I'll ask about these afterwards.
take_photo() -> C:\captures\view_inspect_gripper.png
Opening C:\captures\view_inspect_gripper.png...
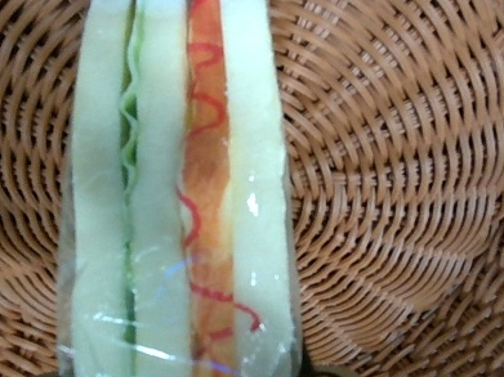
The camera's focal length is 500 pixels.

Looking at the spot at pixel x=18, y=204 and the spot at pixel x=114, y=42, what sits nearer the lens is the spot at pixel x=114, y=42.
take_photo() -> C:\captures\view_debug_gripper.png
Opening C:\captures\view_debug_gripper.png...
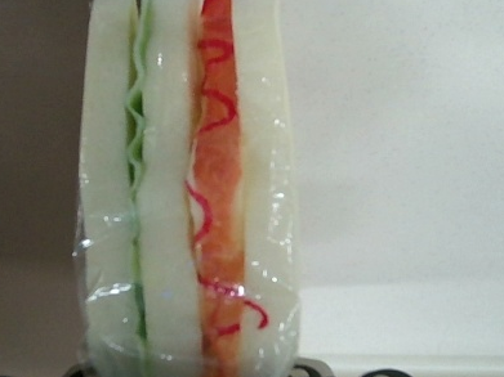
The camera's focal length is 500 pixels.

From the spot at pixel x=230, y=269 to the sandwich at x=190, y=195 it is 1.9 cm.
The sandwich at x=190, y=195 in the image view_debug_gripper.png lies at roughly 11.4 cm from the camera.
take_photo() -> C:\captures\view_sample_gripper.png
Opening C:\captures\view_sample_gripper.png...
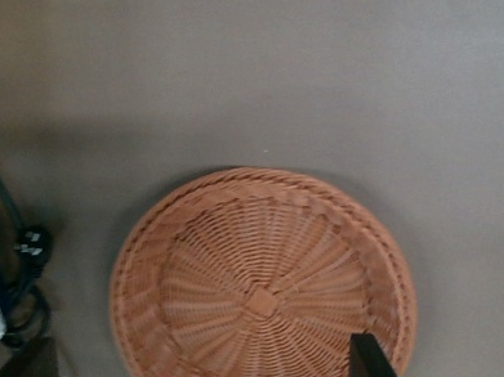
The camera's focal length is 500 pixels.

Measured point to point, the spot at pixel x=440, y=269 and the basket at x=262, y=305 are 18.4 cm apart.
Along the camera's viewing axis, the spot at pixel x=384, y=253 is 44.3 cm out.
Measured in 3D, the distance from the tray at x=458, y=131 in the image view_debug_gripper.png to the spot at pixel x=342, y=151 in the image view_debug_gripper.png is 5.2 cm.
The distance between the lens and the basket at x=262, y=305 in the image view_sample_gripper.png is 51.4 cm.
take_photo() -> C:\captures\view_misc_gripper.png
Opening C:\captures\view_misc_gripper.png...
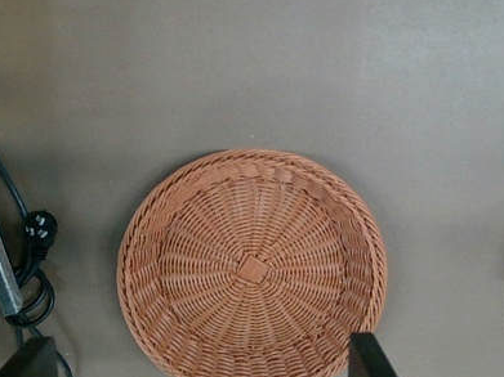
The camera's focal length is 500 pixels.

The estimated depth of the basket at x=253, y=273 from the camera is 58.2 cm.
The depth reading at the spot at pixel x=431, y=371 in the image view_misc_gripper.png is 62.9 cm.
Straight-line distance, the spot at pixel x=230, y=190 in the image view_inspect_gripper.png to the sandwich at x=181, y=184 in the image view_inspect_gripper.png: 1.1 cm.
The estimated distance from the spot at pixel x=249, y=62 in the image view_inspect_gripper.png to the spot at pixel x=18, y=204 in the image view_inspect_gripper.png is 11.3 cm.
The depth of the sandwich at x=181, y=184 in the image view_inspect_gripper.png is 10.9 cm.
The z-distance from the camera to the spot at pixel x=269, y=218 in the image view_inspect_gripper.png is 11.0 cm.
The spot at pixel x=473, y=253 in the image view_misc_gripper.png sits 59.7 cm from the camera.
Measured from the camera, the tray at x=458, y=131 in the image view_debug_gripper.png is 21.9 cm away.
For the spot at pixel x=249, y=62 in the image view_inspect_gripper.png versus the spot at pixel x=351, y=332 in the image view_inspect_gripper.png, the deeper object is the spot at pixel x=351, y=332 in the image view_inspect_gripper.png.
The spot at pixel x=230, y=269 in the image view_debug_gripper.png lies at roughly 11.1 cm from the camera.
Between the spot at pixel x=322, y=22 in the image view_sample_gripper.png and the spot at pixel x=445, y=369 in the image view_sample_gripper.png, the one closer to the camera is the spot at pixel x=322, y=22 in the image view_sample_gripper.png.
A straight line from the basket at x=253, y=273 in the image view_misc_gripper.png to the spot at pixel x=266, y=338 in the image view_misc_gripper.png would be 8.5 cm long.
